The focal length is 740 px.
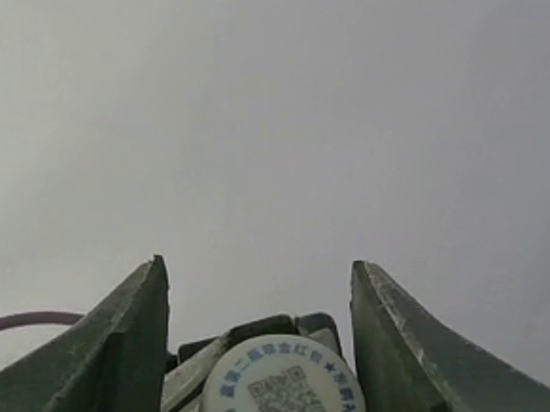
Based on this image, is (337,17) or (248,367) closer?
(248,367)

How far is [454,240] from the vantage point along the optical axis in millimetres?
736

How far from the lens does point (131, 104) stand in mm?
762

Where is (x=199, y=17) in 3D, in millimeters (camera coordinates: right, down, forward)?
(-77, -191, 740)

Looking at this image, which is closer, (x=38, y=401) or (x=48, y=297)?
(x=38, y=401)

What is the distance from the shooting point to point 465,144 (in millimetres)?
722

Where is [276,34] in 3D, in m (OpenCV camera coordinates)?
(0.002, -0.171, 0.732)

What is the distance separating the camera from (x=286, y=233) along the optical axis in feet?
2.489

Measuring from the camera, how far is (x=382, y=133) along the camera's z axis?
0.732 meters

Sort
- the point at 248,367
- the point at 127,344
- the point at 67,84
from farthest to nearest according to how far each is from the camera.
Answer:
1. the point at 67,84
2. the point at 248,367
3. the point at 127,344

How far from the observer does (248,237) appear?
0.765m

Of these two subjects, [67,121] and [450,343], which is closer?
[450,343]

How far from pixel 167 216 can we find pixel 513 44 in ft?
1.266

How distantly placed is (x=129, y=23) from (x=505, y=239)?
0.436 metres

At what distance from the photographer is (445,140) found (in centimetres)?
72.4

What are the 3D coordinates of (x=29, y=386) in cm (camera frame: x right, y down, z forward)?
(-2.8, 2.1, 8.5)

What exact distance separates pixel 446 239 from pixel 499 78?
0.165m

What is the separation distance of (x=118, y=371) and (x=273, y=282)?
675mm

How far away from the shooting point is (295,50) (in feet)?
2.400

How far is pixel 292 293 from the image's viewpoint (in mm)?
767

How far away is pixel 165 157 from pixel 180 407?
61.3cm

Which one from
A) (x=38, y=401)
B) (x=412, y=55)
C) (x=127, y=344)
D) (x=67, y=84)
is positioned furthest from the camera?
(x=67, y=84)

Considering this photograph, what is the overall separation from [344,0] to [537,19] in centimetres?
18.5
